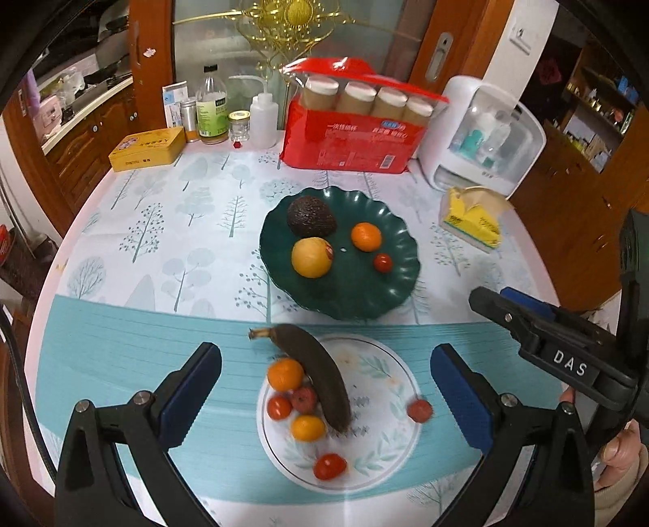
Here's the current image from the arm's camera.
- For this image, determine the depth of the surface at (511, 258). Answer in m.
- 0.458 m, roughly.
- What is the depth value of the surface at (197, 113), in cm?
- The surface at (197, 113) sits about 41.7 cm away.
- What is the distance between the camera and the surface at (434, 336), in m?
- Depth: 0.329 m.
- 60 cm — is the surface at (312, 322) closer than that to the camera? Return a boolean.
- True
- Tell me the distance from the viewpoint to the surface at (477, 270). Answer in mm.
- Somewhere near 414 mm.
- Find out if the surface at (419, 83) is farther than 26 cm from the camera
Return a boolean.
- True
